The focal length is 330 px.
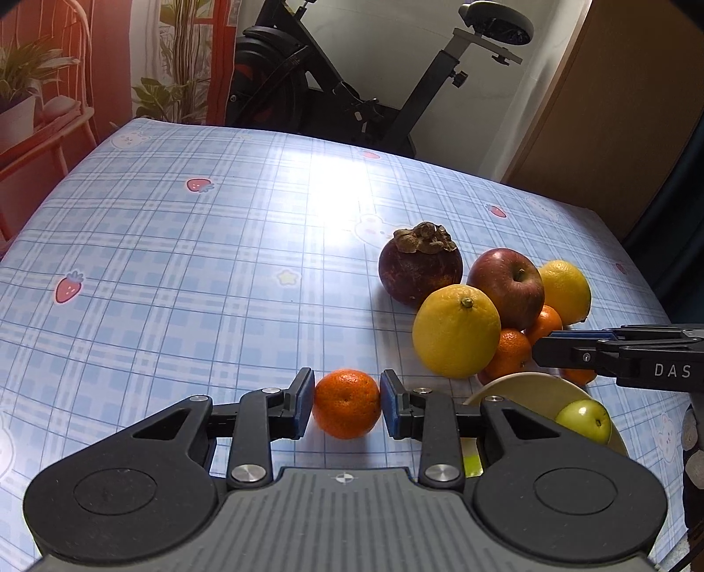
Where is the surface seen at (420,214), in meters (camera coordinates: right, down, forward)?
(0.080, -0.088, 0.333)

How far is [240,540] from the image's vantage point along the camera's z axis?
41 mm

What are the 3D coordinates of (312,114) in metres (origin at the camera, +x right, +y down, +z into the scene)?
(-0.110, -0.620, 0.989)

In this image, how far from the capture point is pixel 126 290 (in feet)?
0.640

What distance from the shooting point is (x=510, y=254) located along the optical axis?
0.730ft

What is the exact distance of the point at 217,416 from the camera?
8.9 cm

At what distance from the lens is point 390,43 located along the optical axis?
3.129 feet

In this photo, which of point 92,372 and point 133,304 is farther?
point 133,304

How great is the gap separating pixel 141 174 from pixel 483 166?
118.2cm

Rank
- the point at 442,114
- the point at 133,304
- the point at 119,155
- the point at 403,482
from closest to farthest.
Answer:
the point at 403,482, the point at 133,304, the point at 119,155, the point at 442,114

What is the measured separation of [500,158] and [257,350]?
2.989 feet

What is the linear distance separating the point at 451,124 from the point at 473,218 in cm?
98.9

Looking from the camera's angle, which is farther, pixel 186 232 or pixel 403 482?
pixel 186 232

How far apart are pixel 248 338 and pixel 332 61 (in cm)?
128.4

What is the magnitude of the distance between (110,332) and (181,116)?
0.864 meters

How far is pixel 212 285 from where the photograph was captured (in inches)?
8.53

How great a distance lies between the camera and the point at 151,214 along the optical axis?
0.811 ft

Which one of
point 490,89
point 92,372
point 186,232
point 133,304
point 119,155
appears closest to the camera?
point 92,372

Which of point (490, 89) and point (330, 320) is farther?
point (490, 89)

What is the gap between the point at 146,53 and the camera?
51.8 centimetres

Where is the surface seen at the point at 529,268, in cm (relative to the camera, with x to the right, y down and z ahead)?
(13.9, -2.2, 21.8)

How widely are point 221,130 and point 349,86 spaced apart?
1.739ft

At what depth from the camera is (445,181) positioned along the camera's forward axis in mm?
402
